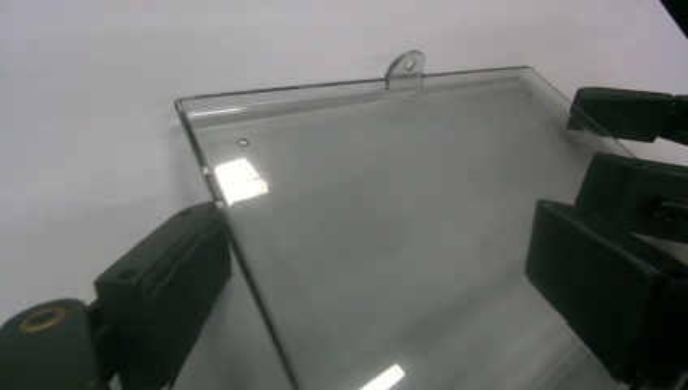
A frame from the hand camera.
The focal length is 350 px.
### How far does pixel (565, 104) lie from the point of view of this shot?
19.5 cm.

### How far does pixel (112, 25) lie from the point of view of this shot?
11.0 cm.

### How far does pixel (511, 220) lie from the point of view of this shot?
15.2 cm.

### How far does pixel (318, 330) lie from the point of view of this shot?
10.2 cm.

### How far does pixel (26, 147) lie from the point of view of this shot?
8.9 cm.

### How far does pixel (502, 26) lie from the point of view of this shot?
20.9 cm.

